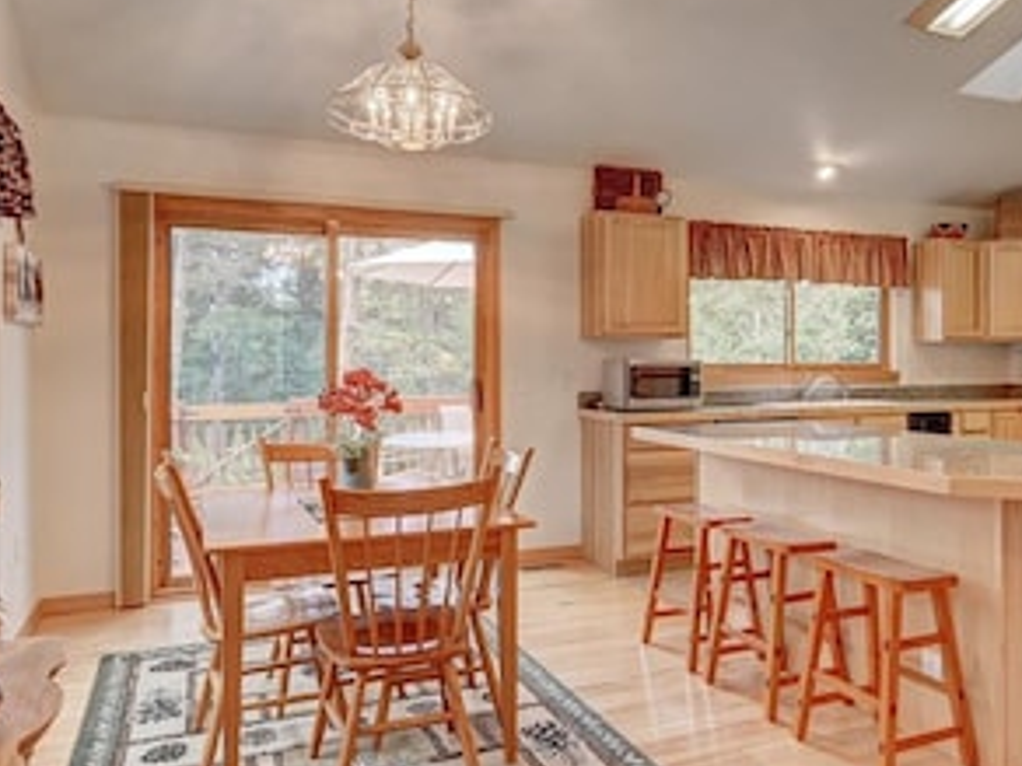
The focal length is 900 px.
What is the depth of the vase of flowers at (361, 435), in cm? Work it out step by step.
Edges: (361, 367), (361, 488)
Physical size: about 38.9 cm
Size in the image = 488 - 367 = 121 px
Depth = focal length * physical size / size in the image = 900 * 38.9 / 121 = 289.3 cm
